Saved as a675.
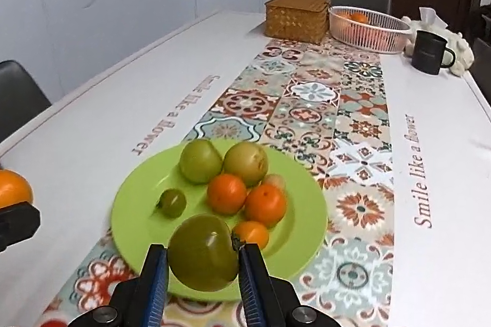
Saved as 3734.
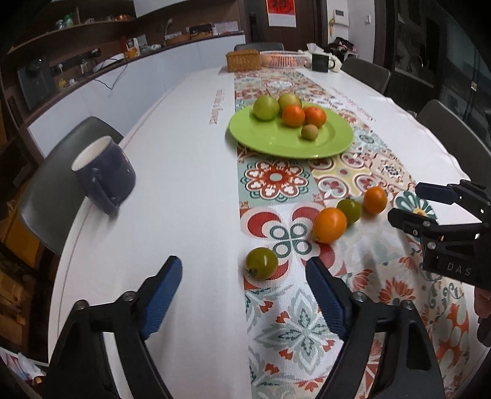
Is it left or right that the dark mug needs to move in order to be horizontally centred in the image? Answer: left
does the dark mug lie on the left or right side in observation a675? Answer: right
